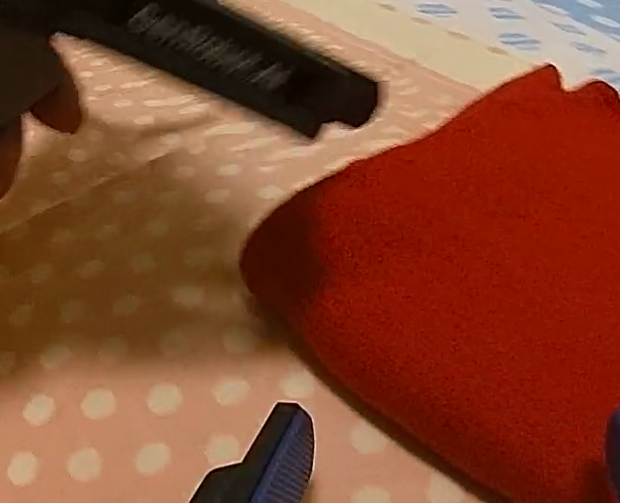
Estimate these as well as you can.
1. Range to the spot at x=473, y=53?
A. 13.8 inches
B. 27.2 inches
A
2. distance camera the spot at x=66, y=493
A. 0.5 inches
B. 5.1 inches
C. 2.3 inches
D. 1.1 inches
B
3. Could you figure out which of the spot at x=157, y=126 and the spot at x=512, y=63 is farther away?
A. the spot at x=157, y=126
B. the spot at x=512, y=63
B
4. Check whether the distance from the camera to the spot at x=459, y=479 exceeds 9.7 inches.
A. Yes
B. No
B
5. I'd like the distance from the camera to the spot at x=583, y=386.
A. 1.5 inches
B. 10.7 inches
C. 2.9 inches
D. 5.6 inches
D
